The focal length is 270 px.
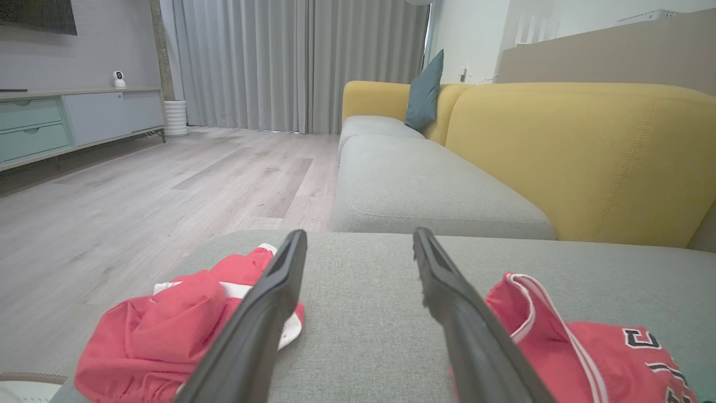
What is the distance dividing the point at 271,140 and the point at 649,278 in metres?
3.197

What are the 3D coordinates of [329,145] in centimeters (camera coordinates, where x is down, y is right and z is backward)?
(-74.9, -32.0, -301.4)

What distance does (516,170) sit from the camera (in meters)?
0.929

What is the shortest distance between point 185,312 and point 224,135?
349.0 cm

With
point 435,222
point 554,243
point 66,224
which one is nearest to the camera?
point 554,243

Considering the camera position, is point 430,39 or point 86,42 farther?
point 430,39

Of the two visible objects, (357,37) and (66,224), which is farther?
(357,37)

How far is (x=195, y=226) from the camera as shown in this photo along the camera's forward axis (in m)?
1.207

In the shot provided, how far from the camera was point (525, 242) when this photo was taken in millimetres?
491

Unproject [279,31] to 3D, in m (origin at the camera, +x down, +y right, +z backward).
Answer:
(-2.197, -0.951, -3.239)

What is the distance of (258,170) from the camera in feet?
6.646

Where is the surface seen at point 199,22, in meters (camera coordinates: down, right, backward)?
(-2.284, -1.885, -3.149)

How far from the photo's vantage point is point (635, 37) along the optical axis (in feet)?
2.730

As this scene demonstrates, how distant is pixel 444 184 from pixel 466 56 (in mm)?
1909

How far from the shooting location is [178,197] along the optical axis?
1485 mm

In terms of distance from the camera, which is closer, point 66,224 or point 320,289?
point 320,289

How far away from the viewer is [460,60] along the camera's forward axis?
2.289 meters

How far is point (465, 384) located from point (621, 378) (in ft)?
0.802

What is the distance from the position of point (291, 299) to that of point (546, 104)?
3.356 ft

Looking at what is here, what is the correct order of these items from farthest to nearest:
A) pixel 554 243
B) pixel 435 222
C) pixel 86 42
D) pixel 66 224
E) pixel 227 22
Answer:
pixel 227 22, pixel 86 42, pixel 66 224, pixel 435 222, pixel 554 243

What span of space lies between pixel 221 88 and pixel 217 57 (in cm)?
36.1

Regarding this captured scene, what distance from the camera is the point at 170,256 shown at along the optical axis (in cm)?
100.1

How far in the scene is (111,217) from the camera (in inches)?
48.39
